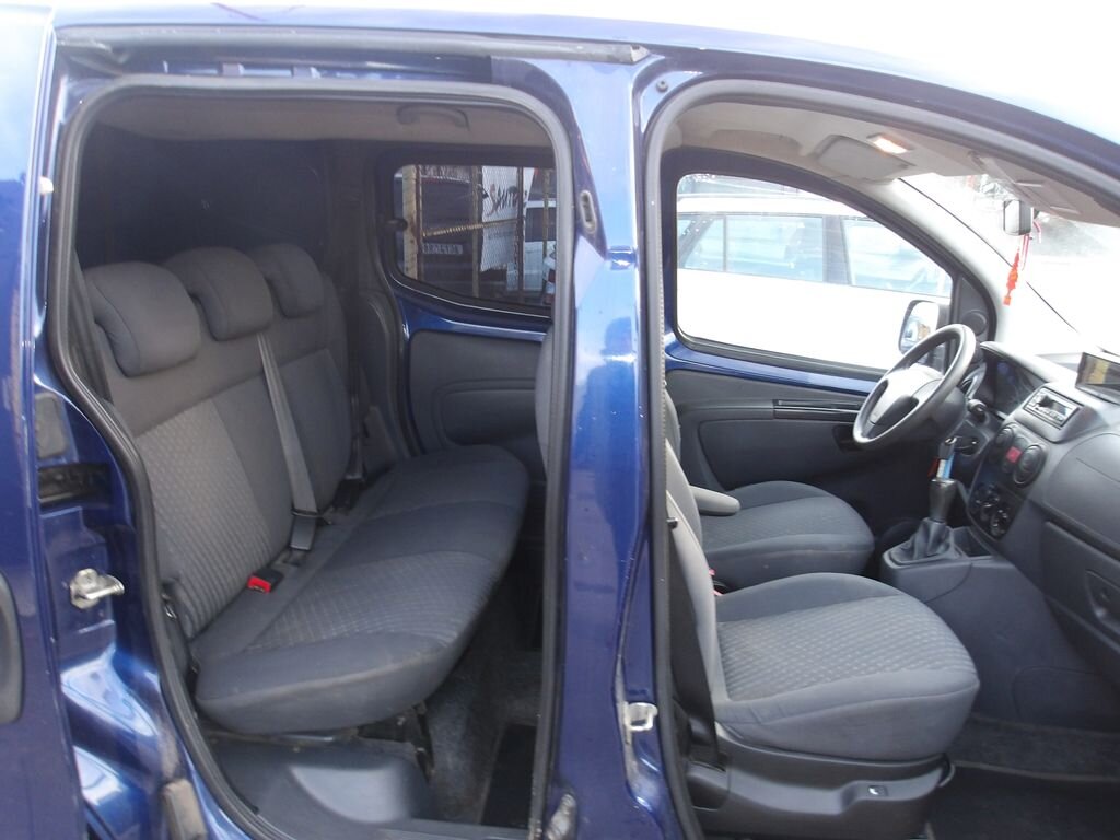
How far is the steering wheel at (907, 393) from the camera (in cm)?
212.6
